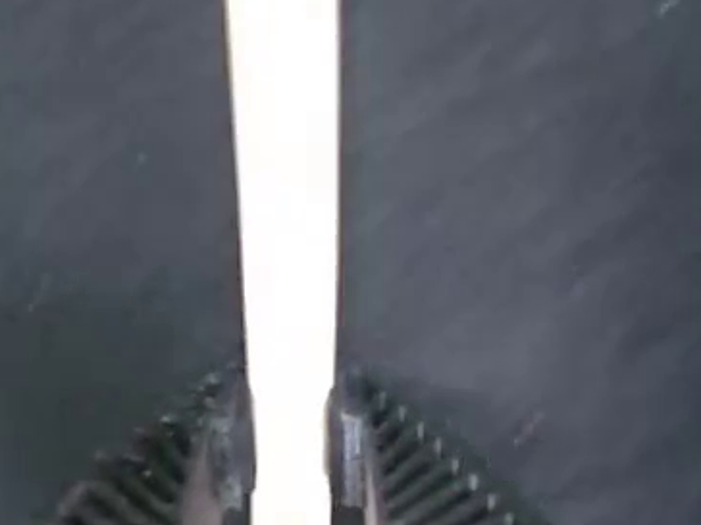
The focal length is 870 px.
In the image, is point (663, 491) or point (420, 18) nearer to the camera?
point (420, 18)

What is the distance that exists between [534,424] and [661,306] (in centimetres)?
2.4

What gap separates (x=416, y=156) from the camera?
10.8 centimetres

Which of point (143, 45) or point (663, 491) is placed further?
point (663, 491)

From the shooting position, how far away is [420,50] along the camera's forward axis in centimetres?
10.3

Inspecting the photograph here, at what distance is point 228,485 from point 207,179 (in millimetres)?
40

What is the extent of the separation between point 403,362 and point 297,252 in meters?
0.022

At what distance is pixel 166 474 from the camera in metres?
0.101

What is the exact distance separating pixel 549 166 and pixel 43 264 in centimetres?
6.6

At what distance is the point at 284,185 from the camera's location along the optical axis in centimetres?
10.7

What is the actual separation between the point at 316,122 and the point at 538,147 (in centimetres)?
2.7

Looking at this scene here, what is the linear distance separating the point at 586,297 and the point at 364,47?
43 millimetres

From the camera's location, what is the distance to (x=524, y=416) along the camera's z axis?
0.122 meters

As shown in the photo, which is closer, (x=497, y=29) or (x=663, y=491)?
(x=497, y=29)

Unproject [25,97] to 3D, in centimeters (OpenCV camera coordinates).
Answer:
(-3.9, -2.0, 10.5)

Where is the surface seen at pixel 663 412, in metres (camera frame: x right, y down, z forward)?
(0.043, 0.021, 0.122)

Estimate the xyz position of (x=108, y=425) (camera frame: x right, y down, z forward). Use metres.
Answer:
(-0.034, 0.023, 0.122)

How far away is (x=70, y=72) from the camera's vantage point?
0.104 m

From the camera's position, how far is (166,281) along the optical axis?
114 millimetres

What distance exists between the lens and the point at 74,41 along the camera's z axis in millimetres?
102

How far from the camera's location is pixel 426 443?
108 millimetres
